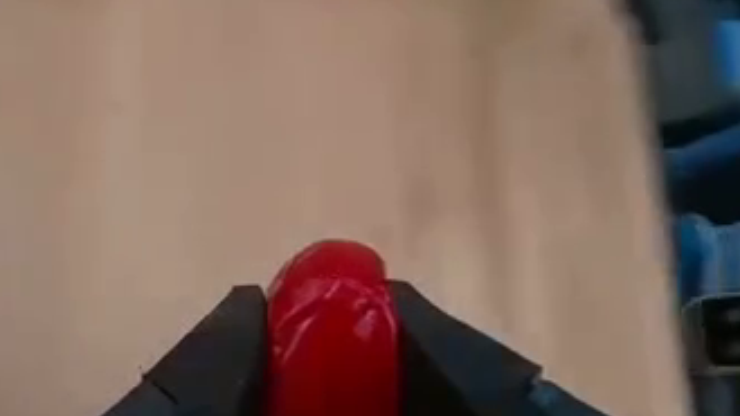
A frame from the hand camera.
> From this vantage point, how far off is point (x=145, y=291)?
192 millimetres
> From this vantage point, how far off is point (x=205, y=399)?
69 millimetres
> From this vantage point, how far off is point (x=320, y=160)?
253 millimetres
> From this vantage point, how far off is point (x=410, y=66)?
303 millimetres
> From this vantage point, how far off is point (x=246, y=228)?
223 millimetres
